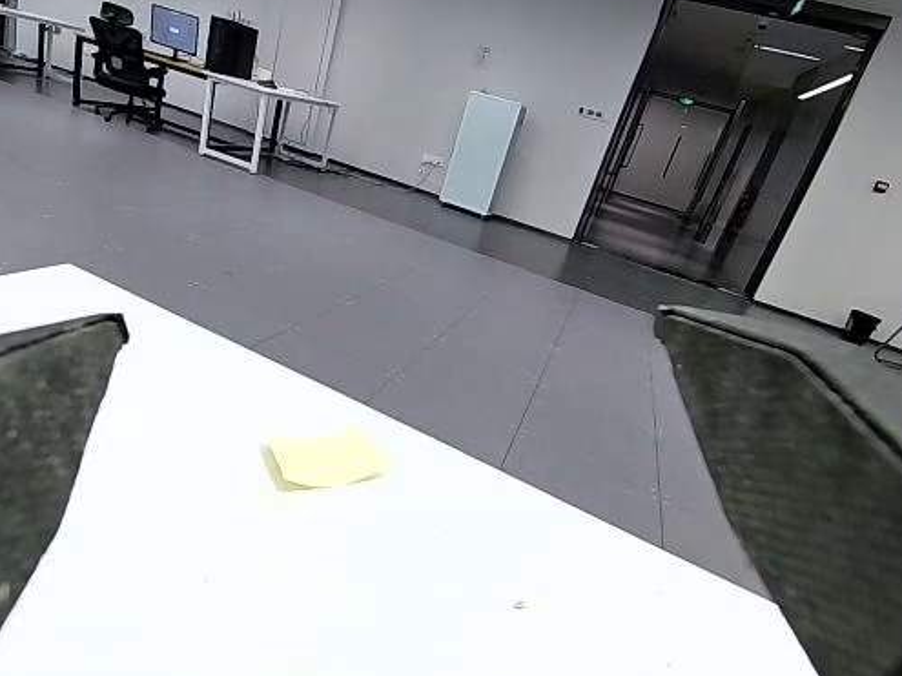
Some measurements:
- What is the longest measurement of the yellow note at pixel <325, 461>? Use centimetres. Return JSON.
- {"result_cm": 8.3}
